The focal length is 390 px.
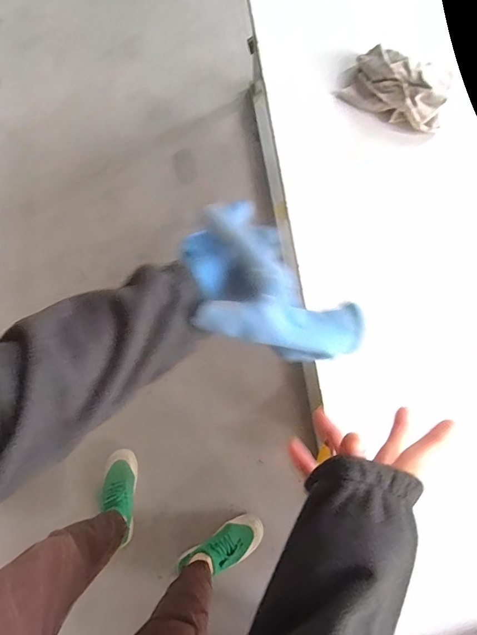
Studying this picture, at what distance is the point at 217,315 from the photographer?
1.043 feet

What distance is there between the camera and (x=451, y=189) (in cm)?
59.0

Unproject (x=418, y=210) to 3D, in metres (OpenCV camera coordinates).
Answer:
(0.277, -0.165, 0.599)

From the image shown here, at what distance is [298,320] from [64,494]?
1.057 meters

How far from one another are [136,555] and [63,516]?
0.785ft

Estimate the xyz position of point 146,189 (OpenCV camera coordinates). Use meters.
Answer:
(-0.354, -0.495, 1.495)

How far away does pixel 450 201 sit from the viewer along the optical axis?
1.964 feet

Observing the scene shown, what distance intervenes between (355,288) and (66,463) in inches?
38.13

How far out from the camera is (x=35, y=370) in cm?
28.2

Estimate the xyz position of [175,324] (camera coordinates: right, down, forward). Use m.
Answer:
(-0.053, 0.006, 0.330)

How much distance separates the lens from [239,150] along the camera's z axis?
58.53 inches

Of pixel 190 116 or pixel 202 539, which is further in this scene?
pixel 190 116

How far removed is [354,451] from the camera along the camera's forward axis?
285 millimetres

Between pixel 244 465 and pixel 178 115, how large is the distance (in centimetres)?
135.8

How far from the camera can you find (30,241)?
142.9 cm

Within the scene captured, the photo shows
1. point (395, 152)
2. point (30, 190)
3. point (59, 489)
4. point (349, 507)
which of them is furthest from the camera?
point (30, 190)

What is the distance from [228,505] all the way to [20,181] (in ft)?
4.633

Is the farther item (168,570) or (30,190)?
(30,190)

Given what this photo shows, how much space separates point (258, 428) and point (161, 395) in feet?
1.034

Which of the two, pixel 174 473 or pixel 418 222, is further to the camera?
pixel 174 473

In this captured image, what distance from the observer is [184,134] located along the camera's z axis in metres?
1.560

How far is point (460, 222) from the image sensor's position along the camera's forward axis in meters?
0.600

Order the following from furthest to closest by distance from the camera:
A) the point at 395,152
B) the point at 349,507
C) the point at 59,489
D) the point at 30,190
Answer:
the point at 30,190 → the point at 59,489 → the point at 395,152 → the point at 349,507
